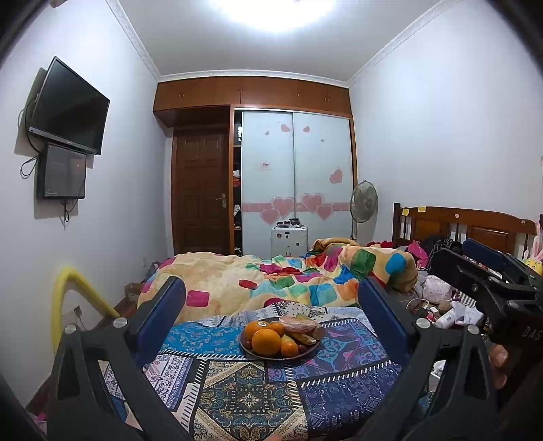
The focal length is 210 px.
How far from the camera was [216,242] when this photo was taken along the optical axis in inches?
112.03

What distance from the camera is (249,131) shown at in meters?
2.277

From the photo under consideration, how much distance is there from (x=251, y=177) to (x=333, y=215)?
42.14 inches

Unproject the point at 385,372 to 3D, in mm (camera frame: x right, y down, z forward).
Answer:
(224, 304, 283)

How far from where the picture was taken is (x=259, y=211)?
92.64 inches

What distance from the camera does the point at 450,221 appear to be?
1.071 meters

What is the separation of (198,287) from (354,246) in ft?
2.632

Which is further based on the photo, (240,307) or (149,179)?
(149,179)

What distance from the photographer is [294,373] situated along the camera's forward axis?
33.1 cm

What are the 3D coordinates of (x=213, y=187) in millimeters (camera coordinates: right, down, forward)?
(-822, -438, 2811)

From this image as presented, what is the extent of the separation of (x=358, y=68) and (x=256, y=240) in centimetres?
247.4

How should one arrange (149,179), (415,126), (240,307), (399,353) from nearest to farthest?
(399,353) < (240,307) < (415,126) < (149,179)

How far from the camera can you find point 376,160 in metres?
2.008

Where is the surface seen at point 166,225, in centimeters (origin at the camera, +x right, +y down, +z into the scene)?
(-153.2, 9.6, 274.9)

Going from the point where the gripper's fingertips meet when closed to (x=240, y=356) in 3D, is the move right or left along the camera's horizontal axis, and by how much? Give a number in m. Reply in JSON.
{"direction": "left", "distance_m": 0.072}

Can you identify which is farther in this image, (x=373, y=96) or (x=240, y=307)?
(x=373, y=96)

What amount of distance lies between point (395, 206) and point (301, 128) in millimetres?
1409

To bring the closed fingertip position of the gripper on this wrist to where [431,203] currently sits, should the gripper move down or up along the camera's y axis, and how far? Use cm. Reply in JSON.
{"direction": "up", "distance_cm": 15.5}

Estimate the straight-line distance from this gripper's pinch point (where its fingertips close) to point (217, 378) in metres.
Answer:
0.348

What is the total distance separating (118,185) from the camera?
1462 mm

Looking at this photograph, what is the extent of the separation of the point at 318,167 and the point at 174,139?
208.4 cm

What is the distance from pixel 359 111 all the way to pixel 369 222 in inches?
54.45

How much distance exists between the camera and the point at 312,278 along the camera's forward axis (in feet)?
3.165

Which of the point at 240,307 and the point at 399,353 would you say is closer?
the point at 399,353

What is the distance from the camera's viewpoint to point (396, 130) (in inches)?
63.11

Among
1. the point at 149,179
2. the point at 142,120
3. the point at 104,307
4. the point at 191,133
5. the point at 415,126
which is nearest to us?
the point at 104,307

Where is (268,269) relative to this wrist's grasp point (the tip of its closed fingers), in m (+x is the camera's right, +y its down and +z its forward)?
(-0.020, 0.262, 1.069)
